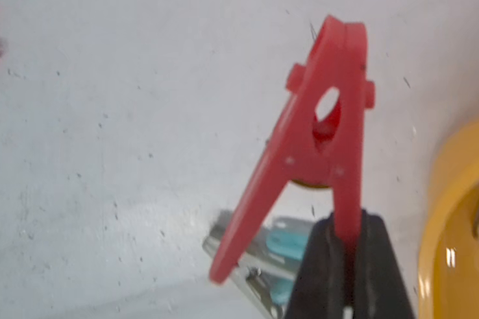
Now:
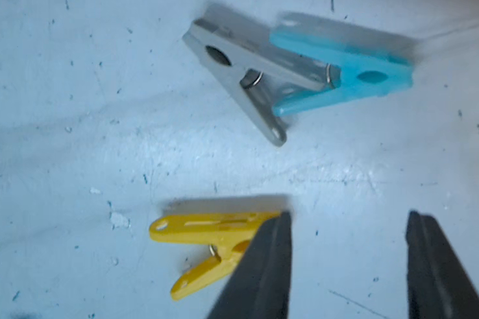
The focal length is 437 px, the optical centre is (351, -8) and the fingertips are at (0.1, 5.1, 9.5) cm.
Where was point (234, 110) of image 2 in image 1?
[241, 295]
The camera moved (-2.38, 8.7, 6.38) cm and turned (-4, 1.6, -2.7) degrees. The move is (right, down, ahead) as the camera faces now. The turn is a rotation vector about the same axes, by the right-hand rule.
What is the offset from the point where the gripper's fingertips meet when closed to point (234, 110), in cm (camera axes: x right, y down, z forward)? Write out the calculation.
Same point in image 1: (241, 295)
Lens distortion: small, but non-square pixels can throw off triangulation
Estimated depth ≈ 18.3 cm
Right of the camera ≈ -4.9 cm
Down from the camera ≈ 4.6 cm
From the fingertips = (right, down, depth) - fingertips = (-4.9, 4.6, 18.3) - (0.1, 5.1, 9.5) = (-5.0, -0.5, 8.8) cm
If I closed now, would that point be between the fingertips? no
